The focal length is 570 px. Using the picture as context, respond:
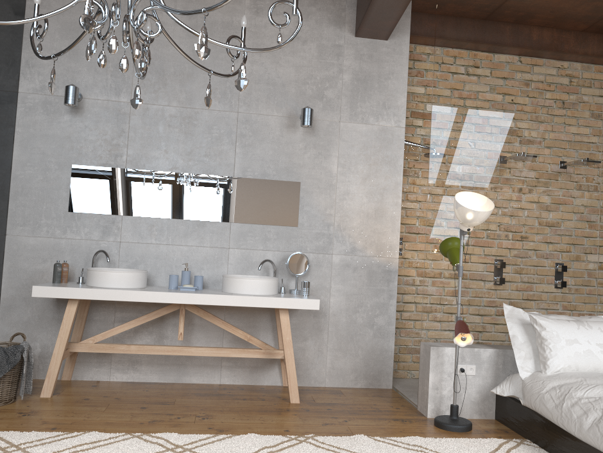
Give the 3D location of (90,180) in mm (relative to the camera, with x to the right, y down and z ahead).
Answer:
(-1681, -369, 4544)

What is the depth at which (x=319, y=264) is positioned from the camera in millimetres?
4776

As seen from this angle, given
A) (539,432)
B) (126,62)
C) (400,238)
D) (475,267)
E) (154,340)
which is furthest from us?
(400,238)

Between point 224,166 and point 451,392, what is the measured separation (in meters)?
2.47

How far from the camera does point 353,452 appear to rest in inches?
125

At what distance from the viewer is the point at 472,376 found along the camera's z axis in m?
4.04

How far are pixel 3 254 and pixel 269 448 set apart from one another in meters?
2.70

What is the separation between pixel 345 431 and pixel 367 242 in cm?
173

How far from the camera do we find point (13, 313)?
14.6 ft

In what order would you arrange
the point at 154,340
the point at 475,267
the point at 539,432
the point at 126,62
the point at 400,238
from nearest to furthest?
the point at 126,62 < the point at 539,432 < the point at 475,267 < the point at 154,340 < the point at 400,238

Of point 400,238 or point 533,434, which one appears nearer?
point 533,434

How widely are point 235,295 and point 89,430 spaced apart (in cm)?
130

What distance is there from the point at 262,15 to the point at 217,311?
2.49 meters

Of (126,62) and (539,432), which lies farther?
(539,432)

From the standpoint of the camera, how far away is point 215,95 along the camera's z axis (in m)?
4.71

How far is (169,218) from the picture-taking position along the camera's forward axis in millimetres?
4623

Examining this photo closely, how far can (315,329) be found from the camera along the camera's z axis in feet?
15.6

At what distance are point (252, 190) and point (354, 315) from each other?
4.45ft

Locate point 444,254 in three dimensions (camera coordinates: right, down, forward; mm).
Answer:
(1035, 204, 4105)

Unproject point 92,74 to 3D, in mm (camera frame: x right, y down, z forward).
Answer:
(-1683, -1220, 4586)

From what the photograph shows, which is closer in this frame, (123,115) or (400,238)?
(123,115)

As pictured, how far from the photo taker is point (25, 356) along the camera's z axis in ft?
12.4

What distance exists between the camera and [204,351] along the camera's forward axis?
4.35 m
